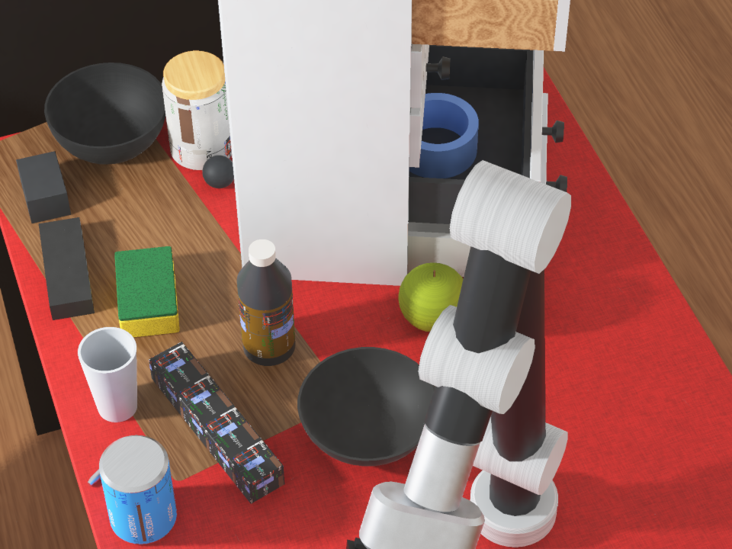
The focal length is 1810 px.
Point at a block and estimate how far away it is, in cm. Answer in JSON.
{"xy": [43, 187], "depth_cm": 227.7}
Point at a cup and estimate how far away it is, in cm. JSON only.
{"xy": [110, 371], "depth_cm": 200.7}
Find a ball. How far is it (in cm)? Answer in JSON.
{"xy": [218, 171], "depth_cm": 230.1}
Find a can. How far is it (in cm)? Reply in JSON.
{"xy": [138, 489], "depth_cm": 190.5}
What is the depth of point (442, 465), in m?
1.616
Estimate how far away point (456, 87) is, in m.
2.299
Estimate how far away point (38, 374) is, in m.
3.048
